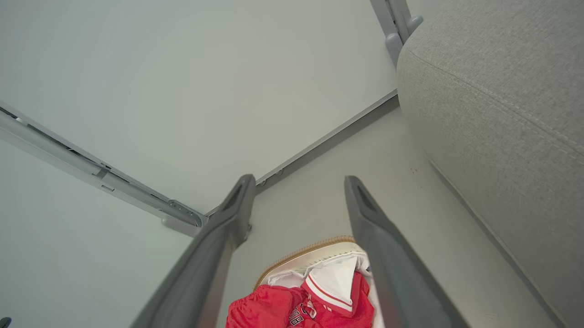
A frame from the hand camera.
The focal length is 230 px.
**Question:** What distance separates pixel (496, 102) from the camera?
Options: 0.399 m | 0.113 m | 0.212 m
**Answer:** 0.212 m

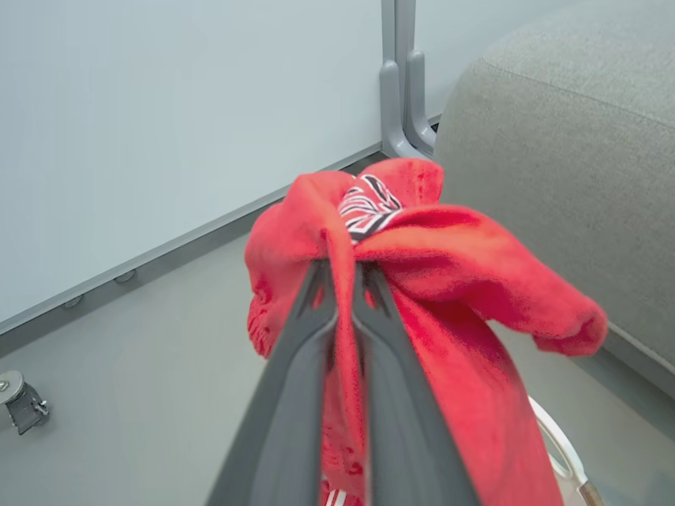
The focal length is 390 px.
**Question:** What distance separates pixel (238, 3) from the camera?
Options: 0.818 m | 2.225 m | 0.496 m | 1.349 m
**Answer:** 0.496 m

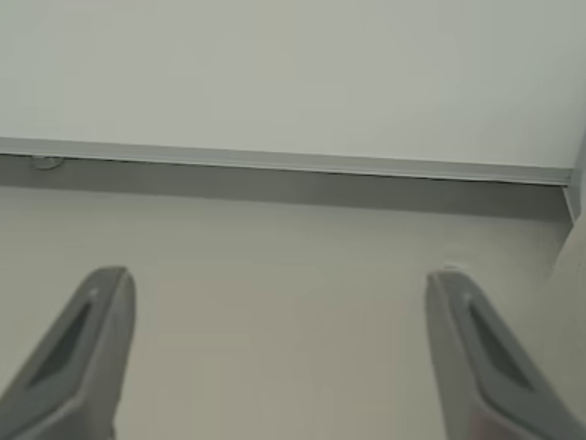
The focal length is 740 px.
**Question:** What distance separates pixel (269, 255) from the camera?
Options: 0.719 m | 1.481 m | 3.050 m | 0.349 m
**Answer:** 0.719 m

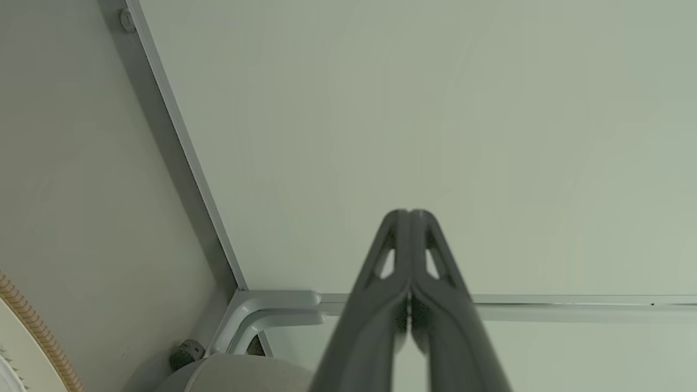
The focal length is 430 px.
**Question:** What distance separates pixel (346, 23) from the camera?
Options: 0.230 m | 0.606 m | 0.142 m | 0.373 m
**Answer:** 0.606 m

